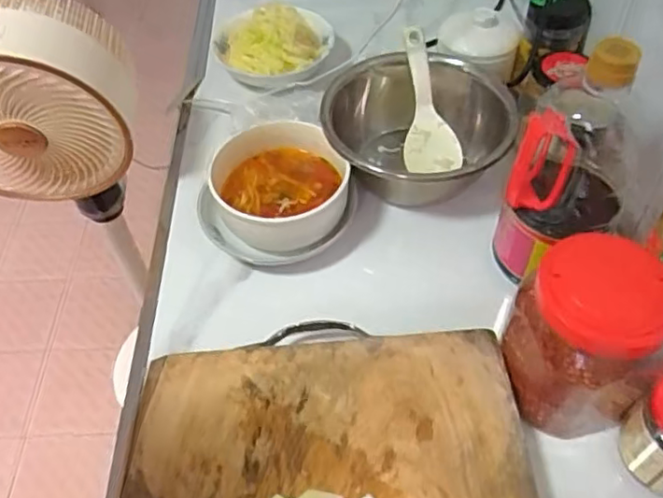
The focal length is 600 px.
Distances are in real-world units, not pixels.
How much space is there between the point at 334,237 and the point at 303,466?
24.3cm

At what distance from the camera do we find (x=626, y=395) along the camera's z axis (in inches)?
19.78

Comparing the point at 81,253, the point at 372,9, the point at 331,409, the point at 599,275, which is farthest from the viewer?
the point at 81,253

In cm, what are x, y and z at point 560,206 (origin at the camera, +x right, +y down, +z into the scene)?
(19.2, -3.7, 50.7)

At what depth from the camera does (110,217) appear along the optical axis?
0.869m

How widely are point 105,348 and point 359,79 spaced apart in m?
0.969

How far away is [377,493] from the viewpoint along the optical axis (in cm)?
47.2

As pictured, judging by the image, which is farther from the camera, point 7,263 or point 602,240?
point 7,263

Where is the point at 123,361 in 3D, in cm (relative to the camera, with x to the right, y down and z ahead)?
(-47.0, 25.0, 135.8)

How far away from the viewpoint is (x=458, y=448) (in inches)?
18.96

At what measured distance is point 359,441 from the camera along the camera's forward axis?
1.609 feet

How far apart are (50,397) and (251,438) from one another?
102.7 cm

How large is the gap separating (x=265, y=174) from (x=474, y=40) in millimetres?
307

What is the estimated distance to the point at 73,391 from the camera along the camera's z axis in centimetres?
132.7

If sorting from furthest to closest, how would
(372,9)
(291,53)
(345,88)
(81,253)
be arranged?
(81,253) > (372,9) > (291,53) > (345,88)

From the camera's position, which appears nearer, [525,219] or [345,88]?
[525,219]

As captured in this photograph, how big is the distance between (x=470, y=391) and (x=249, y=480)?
7.44 inches

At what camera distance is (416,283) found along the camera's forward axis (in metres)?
0.722

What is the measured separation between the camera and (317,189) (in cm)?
65.2

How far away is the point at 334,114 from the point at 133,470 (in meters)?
0.436

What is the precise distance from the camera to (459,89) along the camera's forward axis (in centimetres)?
85.0

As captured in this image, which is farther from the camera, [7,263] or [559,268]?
[7,263]

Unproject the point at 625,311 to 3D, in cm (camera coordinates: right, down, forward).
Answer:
(20.0, 4.2, 42.1)
